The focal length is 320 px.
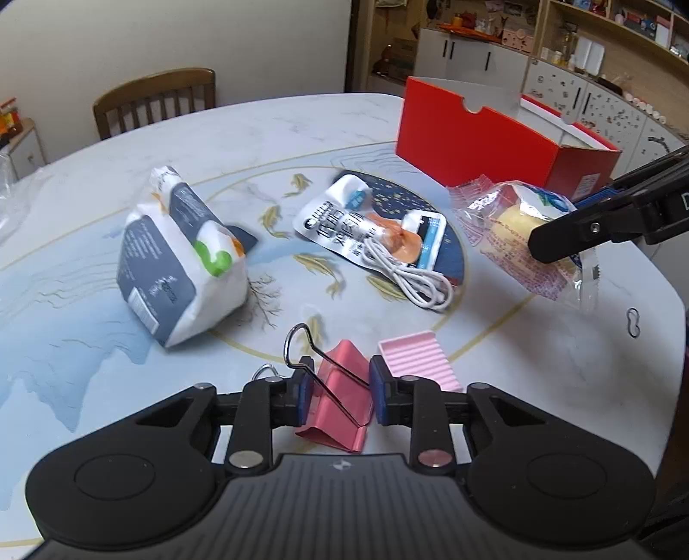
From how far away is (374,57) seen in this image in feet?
8.344

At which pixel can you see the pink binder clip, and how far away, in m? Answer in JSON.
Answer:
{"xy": [340, 405], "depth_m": 0.146}

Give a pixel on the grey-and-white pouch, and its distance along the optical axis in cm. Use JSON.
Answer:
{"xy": [181, 259], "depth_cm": 17.3}

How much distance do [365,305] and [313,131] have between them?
333mm

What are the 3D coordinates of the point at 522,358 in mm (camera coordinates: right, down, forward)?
(126, 49, 194)

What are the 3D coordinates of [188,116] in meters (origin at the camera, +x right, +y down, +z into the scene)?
(-0.284, -0.319, 0.492)

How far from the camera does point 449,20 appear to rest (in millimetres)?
1833

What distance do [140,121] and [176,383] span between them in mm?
1162

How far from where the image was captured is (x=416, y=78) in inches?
12.59

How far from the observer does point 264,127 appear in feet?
1.460

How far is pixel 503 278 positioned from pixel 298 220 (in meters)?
0.179

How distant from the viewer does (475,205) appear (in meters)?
0.160

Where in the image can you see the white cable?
(405, 280)

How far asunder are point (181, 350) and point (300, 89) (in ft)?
4.360

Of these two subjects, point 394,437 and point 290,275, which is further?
point 290,275

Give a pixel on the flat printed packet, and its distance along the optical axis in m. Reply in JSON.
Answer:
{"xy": [345, 228], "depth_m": 0.250}

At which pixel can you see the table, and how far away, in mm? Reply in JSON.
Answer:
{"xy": [302, 125], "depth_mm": 454}

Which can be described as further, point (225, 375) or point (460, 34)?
point (460, 34)

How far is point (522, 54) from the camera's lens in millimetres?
1399

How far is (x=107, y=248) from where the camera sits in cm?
23.9

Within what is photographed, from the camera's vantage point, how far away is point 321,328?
0.202 m

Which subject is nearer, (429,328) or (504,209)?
(504,209)
